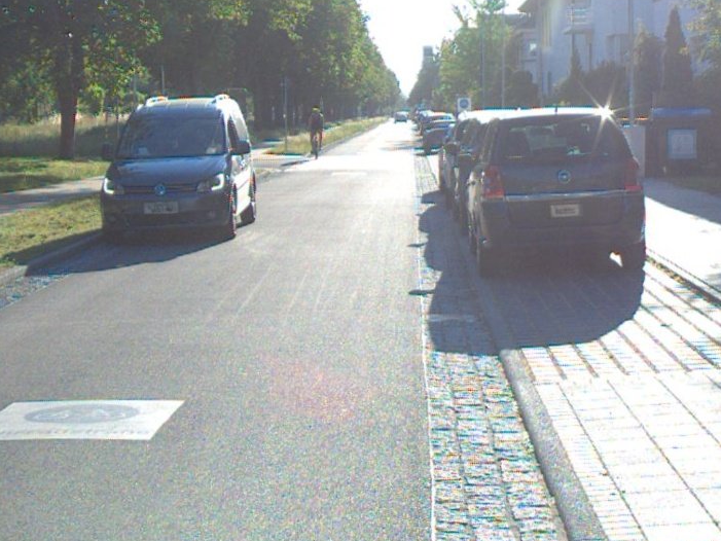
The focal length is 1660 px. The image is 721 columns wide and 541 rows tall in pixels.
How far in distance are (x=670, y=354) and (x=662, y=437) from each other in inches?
108

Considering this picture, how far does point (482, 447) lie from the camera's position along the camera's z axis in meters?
8.34

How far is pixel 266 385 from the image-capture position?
10207 millimetres

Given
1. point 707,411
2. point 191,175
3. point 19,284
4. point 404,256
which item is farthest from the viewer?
point 191,175

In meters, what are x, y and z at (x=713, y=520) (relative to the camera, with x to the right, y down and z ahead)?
(1.38, 0.93, 6.53)

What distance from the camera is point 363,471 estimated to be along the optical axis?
770cm

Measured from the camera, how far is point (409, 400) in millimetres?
9650

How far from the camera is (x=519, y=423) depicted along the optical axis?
9.01 metres

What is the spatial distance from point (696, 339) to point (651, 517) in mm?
5294

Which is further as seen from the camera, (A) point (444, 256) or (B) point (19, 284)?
(A) point (444, 256)

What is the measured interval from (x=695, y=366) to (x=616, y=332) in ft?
5.96

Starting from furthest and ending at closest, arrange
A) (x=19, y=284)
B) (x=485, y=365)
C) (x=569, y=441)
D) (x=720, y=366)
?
(x=19, y=284)
(x=485, y=365)
(x=720, y=366)
(x=569, y=441)

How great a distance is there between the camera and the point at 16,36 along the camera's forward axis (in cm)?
3999

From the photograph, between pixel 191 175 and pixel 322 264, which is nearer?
pixel 322 264

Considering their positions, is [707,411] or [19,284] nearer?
[707,411]

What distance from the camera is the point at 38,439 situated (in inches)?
332

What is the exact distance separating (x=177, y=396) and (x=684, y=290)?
252 inches

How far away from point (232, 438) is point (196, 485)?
3.47 ft

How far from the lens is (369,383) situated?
33.6 ft

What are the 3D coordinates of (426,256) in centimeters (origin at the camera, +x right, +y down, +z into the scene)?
(76, -15, 1916)

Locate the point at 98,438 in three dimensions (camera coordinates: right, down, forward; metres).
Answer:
(-1.30, 0.79, 8.43)

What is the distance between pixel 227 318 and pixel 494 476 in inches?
247

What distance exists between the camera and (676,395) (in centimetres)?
940
